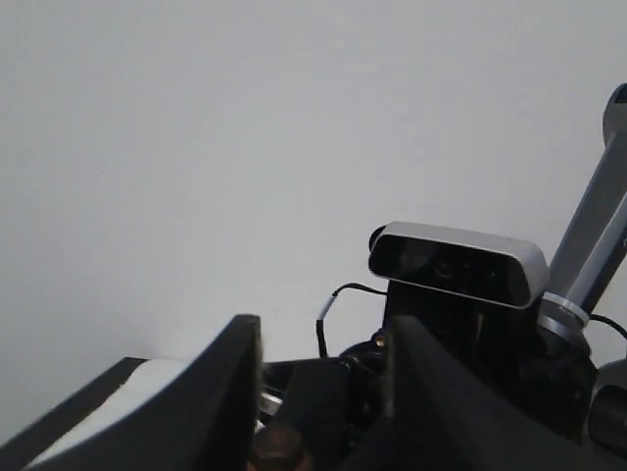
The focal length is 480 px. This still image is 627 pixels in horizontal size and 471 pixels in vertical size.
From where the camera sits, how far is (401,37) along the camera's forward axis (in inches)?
25.05

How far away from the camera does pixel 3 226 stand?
33.64 inches

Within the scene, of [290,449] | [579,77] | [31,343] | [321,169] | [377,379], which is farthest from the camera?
[31,343]

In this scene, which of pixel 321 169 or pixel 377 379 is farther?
pixel 321 169

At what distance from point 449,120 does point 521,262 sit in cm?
48.7

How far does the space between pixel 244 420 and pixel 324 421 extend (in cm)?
7.5

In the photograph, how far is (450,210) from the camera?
26.92 inches

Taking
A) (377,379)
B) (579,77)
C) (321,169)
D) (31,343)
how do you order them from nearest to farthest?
(377,379)
(579,77)
(321,169)
(31,343)

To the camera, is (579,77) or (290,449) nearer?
(290,449)

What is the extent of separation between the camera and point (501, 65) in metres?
0.62

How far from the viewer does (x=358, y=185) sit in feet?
2.33

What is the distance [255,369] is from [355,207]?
61.2cm

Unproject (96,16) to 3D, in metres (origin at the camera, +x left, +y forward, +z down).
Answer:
(0.323, 0.723, -0.293)

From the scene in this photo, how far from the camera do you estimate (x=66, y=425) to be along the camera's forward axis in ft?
2.14

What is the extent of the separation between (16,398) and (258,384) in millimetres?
1027

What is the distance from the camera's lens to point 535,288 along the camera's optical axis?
202 millimetres

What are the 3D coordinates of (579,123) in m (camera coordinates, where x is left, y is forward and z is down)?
(-0.334, 0.615, -0.115)

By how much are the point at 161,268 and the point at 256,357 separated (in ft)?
2.45

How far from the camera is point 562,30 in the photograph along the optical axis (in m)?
0.59

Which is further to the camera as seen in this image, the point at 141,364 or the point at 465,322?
the point at 141,364

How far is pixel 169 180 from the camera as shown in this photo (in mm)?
772

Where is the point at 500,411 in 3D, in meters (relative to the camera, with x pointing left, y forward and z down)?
(-0.029, 0.076, 0.031)

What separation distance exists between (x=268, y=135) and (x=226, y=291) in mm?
272
